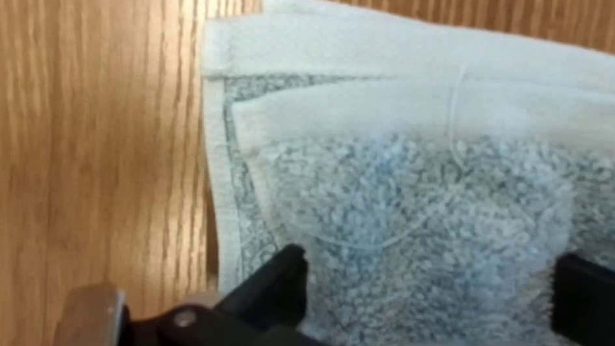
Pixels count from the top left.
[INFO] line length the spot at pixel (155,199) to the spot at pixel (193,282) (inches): 1.2
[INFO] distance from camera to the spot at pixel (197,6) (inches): 5.5
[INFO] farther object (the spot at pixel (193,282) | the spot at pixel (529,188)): spot at pixel (193,282)
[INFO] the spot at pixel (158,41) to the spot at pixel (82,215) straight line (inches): 2.4
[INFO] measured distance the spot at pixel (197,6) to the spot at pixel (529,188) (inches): 4.1
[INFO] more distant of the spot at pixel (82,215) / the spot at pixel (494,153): spot at pixel (82,215)
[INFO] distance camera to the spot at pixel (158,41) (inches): 5.6
